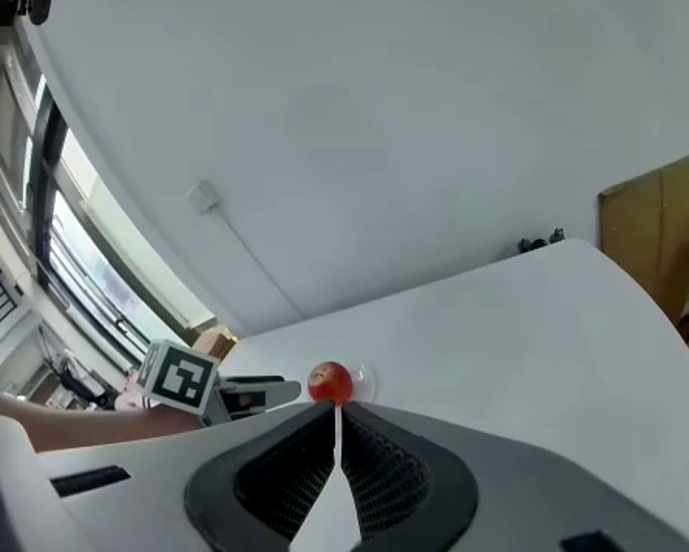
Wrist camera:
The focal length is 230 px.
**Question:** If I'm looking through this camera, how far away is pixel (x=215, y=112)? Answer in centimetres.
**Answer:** 50.4 centimetres

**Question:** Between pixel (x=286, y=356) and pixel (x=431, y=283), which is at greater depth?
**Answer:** pixel (x=286, y=356)

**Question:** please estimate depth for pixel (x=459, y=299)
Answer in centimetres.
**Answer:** 44.2 centimetres

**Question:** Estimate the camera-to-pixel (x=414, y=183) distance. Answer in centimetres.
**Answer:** 54.2 centimetres

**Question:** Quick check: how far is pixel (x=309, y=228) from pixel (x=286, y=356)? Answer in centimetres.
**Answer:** 36.5 centimetres

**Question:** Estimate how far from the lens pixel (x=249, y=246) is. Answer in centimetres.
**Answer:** 71.2 centimetres

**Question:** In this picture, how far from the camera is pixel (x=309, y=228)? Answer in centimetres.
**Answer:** 64.9 centimetres

